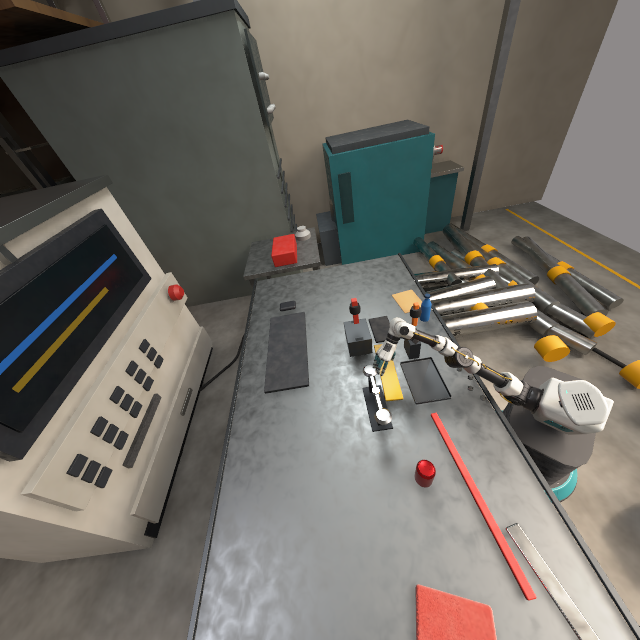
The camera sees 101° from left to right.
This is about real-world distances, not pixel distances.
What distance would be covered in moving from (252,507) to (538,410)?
133.1 centimetres

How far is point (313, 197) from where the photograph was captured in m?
4.12

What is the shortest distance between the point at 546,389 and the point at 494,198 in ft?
14.36

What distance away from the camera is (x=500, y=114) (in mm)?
3592

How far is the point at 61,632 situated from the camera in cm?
155.1

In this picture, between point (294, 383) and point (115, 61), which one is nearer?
point (294, 383)

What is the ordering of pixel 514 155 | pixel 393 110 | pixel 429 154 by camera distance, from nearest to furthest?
pixel 429 154, pixel 393 110, pixel 514 155

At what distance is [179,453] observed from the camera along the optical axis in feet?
7.07

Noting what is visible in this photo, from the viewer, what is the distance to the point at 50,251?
1388 millimetres

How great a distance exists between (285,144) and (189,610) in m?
4.61

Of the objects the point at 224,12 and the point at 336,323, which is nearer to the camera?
the point at 336,323

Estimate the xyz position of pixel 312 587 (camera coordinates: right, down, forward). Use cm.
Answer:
(-2.6, 92.0, 90.6)

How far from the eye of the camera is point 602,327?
2.23 metres

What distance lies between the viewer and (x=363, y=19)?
291.2 centimetres

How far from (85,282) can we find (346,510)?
1.83 meters

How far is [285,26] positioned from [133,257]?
10.115 ft

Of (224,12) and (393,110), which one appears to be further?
(393,110)

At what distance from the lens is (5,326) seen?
1130 mm

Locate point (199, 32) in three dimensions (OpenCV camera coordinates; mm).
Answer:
(-952, -2272, 2082)

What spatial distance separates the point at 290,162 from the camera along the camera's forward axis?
3773mm

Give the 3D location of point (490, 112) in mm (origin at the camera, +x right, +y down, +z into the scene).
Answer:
(2017, -2454, 3116)

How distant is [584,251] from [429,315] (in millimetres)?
3146

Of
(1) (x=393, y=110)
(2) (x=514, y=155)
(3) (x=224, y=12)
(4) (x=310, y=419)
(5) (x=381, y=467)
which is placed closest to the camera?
(5) (x=381, y=467)
